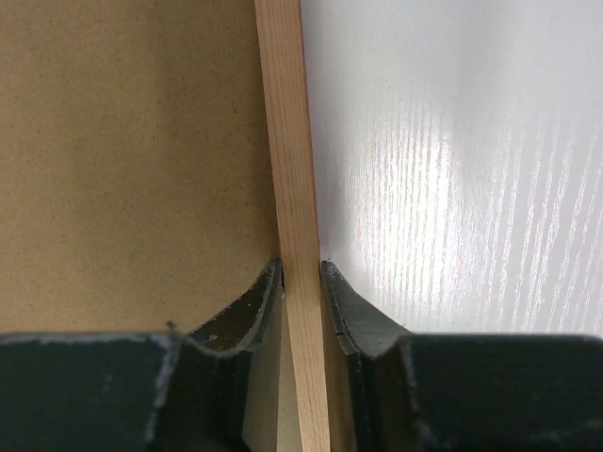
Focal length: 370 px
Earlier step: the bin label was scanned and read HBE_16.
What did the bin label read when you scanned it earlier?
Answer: The bin label read HBE_16.
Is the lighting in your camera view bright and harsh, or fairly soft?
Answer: Fairly soft
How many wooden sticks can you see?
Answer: There is one wooden stick.
If I drew a straight line from the spot at pixel (133, 159) to the surface at (265, 86), how long would it be?
Answer: 0.062 meters
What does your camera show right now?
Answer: A thin, light wooden stick runs between two dark gripper fingers, with a plain brown surface on the left and a shiny pale grey surface on the right.
